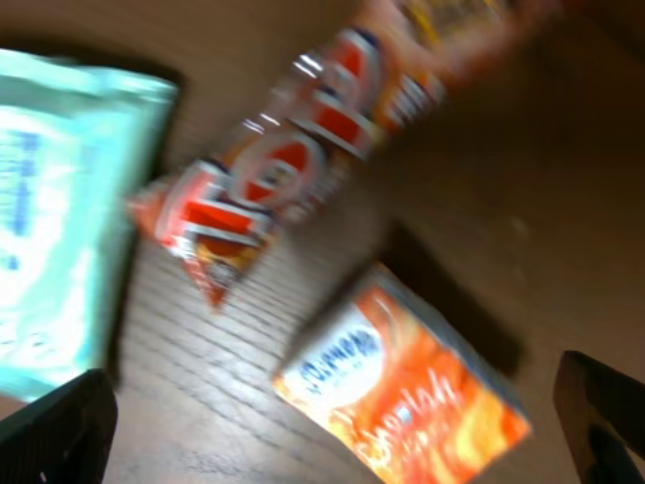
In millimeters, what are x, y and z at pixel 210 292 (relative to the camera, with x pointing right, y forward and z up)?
(-37, 146, -17)

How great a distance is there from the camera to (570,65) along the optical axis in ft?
0.481

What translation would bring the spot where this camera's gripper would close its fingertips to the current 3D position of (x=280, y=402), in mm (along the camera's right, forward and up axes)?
(-17, 83, -31)

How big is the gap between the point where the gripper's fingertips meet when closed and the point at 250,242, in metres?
0.068

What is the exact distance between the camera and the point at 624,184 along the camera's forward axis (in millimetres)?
152

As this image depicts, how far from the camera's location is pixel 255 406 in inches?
7.04

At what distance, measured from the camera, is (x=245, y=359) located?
0.176 m

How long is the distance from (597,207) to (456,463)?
0.335 feet

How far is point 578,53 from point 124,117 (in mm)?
155

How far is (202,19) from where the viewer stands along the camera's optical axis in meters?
0.153

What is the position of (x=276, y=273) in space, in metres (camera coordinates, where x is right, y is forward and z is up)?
(-0.018, 0.168, -0.012)

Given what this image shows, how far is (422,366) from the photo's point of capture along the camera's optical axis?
142 mm

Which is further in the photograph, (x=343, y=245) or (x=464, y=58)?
(x=343, y=245)

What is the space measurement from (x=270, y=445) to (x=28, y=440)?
126mm

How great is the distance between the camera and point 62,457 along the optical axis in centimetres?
8.0

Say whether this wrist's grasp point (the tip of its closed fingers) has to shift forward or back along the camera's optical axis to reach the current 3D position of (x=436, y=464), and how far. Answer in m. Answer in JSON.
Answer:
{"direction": "forward", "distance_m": 0.052}

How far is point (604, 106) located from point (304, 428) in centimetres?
16.4

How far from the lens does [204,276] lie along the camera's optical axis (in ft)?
0.470

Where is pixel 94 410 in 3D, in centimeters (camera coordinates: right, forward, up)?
(-4.7, 8.9, -3.4)

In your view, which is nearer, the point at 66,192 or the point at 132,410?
the point at 66,192

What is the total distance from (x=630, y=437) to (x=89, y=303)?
15.9cm

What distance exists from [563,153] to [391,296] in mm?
80

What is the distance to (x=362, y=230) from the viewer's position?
0.162m

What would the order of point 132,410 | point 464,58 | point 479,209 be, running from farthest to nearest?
point 132,410 → point 479,209 → point 464,58

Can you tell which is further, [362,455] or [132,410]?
[132,410]

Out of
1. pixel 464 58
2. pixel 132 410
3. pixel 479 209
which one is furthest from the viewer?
pixel 132 410

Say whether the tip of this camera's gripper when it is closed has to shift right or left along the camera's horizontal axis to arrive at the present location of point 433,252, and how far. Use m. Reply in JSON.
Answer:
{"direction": "right", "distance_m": 0.041}
